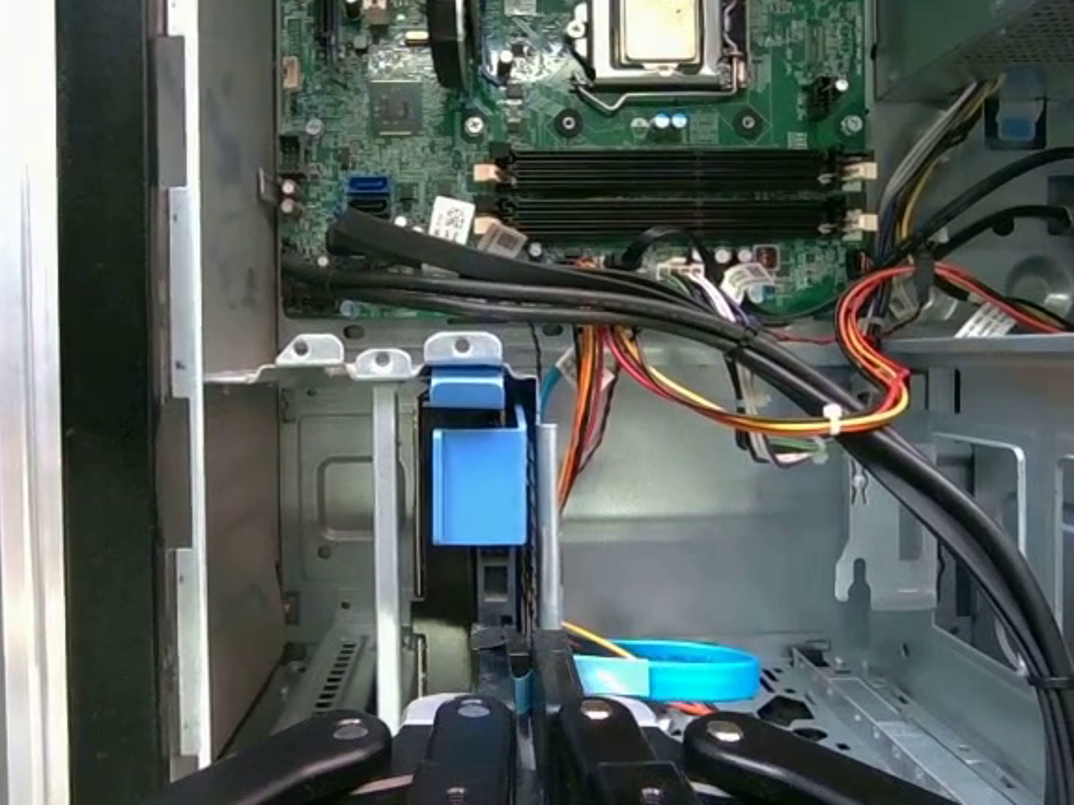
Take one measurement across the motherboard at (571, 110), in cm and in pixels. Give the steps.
Actual span ≈ 24.5 cm
Opposite edges: (279, 110), (865, 110)
Span in the image = 865 - 279 = 586 px
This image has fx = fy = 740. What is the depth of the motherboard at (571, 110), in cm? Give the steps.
Depth = focal length × actual span / span in the image = 740 × 24.5 / 586 = 30.9 cm
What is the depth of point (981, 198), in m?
0.315
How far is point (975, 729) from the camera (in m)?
0.248
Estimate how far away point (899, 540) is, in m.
0.266
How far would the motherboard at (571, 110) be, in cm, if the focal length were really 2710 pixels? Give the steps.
Depth = focal length × actual span / span in the image = 2710 × 24.5 / 586 = 113.3 cm
